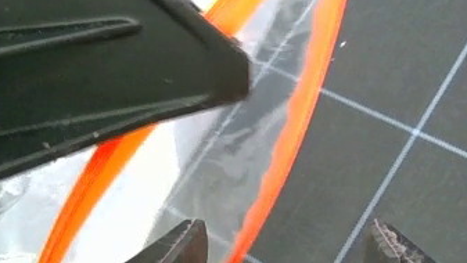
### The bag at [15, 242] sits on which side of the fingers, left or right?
Left

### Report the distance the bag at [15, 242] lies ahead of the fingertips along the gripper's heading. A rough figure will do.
9 cm

